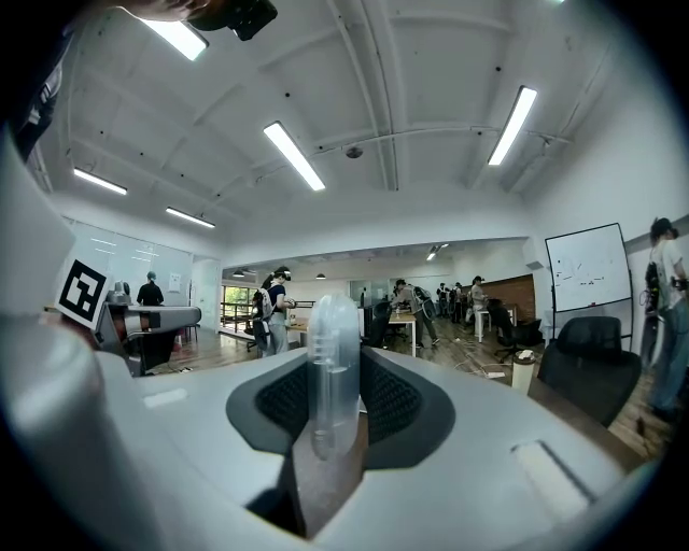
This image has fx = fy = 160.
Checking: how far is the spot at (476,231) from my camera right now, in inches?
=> It's about 96.0in away.
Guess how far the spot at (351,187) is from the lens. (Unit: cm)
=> 326.3cm or so.
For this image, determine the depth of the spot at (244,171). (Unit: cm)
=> 256.8cm.
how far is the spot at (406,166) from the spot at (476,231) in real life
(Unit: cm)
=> Around 171.6cm, point to point.
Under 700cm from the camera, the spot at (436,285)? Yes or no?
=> Yes
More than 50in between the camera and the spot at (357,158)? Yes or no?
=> Yes
